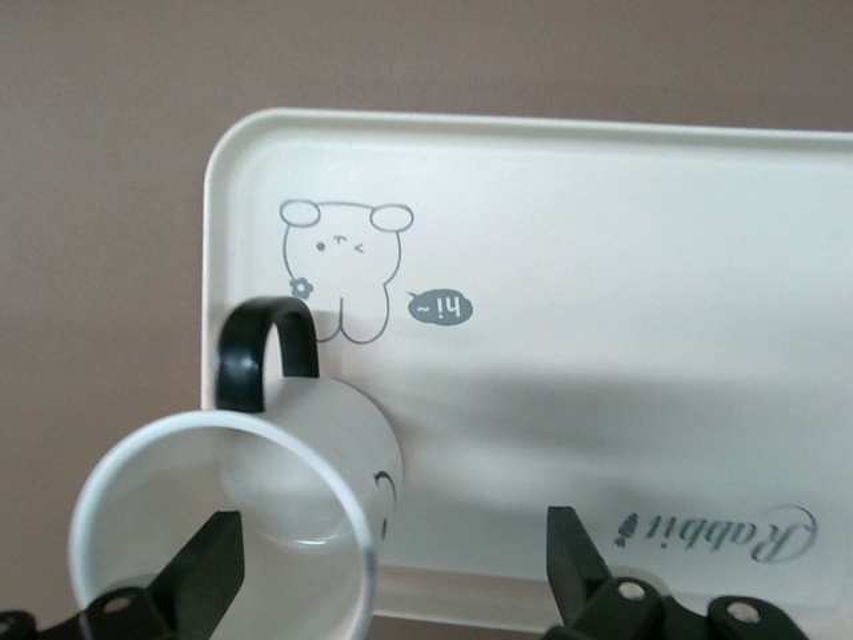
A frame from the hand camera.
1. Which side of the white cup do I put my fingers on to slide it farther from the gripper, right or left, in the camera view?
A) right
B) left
A
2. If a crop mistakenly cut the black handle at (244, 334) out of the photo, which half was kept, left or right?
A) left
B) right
B
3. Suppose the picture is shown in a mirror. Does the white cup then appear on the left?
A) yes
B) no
B
